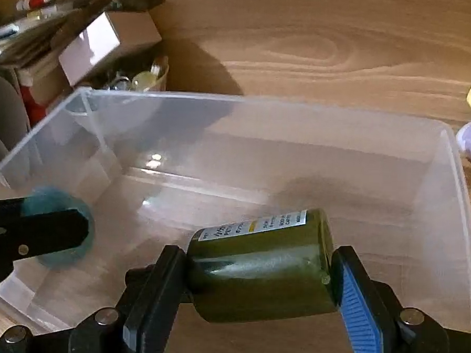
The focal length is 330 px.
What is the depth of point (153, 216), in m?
0.23
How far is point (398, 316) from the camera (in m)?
0.08
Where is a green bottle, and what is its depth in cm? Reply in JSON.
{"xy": [260, 269], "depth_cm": 10.6}
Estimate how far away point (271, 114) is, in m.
0.18
